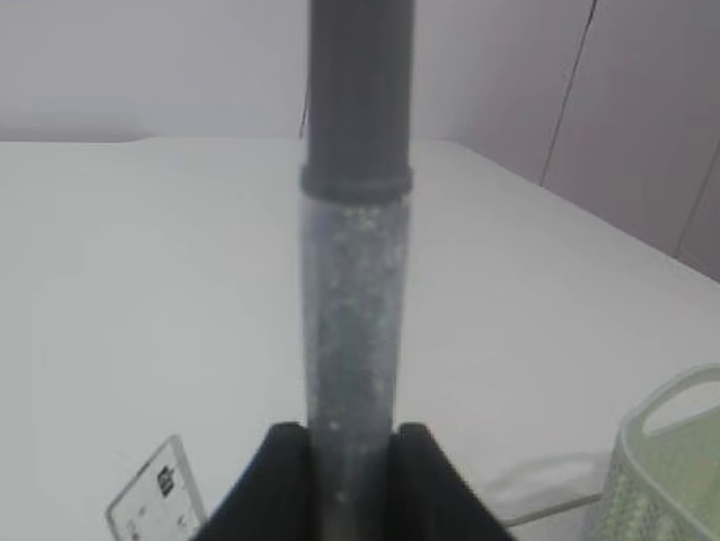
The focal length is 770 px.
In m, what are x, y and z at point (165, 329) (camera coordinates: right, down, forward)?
(-0.122, 0.037, 0.480)

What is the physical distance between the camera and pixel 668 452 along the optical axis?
0.339 m

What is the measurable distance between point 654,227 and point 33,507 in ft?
3.472

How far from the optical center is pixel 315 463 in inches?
4.38

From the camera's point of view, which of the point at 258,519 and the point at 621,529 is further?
the point at 621,529

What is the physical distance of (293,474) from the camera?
0.099 meters

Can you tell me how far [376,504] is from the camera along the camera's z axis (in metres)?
0.114

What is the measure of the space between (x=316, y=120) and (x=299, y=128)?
0.797 meters

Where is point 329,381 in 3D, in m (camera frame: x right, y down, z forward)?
(-0.004, 0.015, 0.105)

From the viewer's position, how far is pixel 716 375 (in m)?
0.344

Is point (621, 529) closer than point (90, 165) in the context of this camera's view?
Yes

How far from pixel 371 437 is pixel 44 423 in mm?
323

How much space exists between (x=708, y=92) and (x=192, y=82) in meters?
0.728

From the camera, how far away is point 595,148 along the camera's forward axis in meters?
1.071

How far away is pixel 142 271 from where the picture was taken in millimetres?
543

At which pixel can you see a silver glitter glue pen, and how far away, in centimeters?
(352, 379), 10.4 centimeters

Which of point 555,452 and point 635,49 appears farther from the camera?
point 635,49

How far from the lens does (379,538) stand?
117 millimetres
